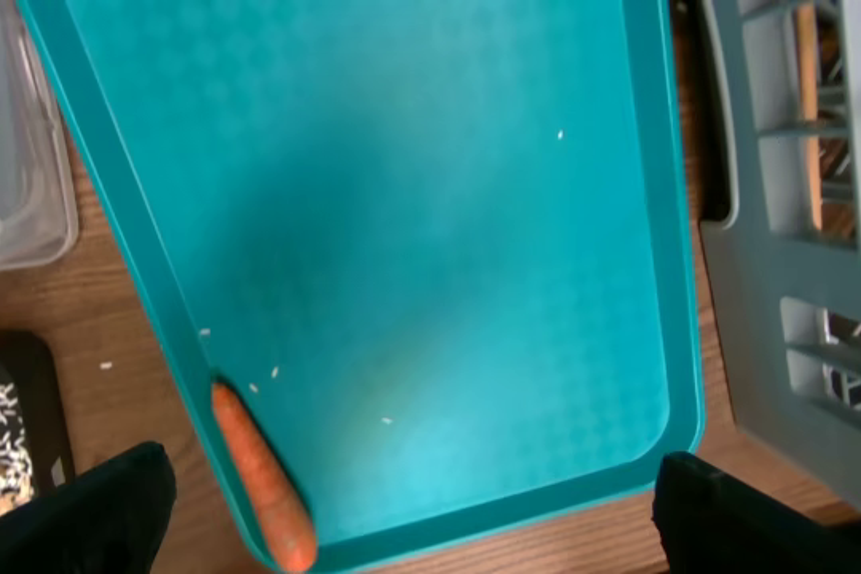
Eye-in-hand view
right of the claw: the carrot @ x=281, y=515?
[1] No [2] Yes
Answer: [1]
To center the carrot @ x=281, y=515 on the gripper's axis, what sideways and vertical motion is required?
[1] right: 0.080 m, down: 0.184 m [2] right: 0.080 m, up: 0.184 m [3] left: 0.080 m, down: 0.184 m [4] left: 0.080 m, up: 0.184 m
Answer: [3]
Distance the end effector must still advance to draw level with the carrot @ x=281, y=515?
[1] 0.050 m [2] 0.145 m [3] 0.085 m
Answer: [2]
